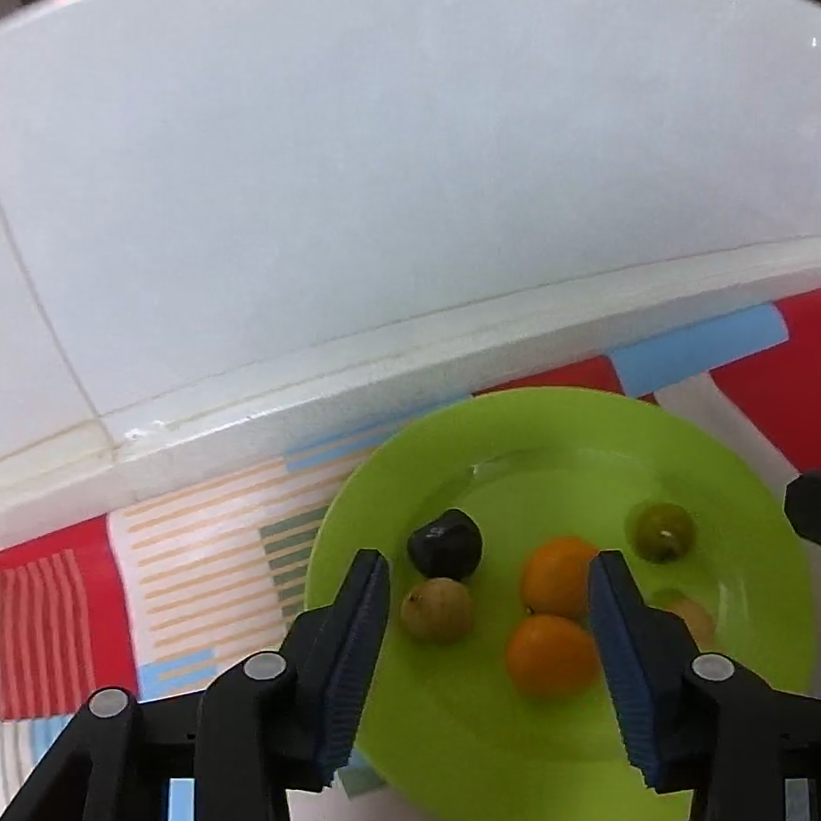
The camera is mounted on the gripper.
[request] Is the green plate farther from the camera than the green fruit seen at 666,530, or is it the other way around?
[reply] the green fruit
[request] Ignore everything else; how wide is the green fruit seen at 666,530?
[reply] approx. 2.8 cm
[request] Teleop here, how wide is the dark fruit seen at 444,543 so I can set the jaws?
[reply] approx. 3.0 cm
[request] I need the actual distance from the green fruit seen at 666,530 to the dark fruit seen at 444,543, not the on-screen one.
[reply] approx. 9.4 cm
